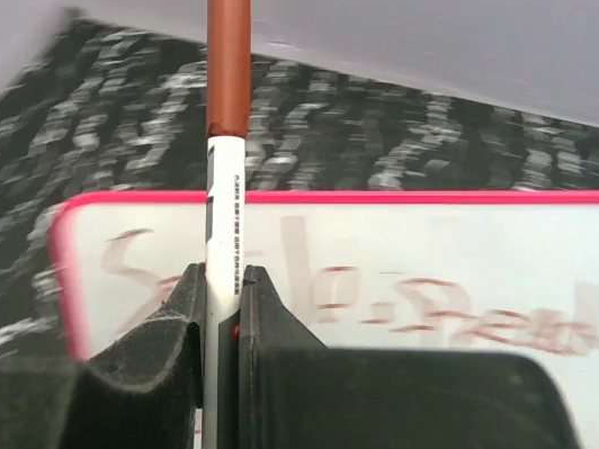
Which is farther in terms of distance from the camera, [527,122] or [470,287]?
[527,122]

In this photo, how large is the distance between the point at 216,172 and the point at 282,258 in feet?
0.520

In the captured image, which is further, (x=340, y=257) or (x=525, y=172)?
(x=525, y=172)

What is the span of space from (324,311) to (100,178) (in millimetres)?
408

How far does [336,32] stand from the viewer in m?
0.654

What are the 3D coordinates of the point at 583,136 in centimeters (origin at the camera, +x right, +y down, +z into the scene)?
(34.3, -10.7, 62.1)

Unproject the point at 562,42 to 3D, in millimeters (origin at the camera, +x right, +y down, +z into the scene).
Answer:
(293, -204, 570)

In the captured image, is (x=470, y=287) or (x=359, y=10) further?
(x=359, y=10)

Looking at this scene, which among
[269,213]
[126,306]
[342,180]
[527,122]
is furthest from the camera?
[527,122]

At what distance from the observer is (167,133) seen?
0.628 meters

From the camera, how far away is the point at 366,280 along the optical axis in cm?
28.5

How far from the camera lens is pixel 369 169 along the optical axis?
594 mm

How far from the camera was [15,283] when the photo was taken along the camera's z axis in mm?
506

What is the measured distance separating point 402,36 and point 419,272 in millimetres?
441

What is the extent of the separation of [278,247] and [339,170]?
0.328 metres

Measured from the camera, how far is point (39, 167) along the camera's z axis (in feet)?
1.954

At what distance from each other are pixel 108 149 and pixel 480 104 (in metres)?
0.485

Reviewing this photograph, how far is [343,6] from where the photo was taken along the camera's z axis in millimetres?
621

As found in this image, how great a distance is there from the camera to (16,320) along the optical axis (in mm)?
482

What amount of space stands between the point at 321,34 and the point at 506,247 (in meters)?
0.480

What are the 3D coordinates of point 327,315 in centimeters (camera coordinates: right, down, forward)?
(1.6, 5.4, 29.3)

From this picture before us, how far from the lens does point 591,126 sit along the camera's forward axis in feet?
2.069

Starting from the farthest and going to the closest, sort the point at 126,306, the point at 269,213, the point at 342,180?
the point at 342,180
the point at 126,306
the point at 269,213
